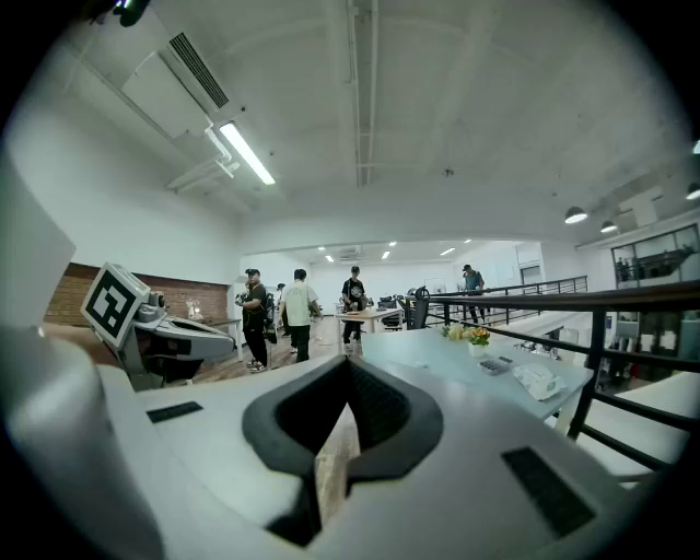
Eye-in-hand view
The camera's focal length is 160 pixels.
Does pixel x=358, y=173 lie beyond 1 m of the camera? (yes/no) Yes.
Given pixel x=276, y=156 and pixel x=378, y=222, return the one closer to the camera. pixel x=276, y=156
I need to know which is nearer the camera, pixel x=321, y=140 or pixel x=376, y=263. pixel x=321, y=140
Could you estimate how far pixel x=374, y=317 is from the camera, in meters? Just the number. 2.53
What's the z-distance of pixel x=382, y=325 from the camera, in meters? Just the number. 4.09
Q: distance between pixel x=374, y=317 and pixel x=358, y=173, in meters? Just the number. 2.61
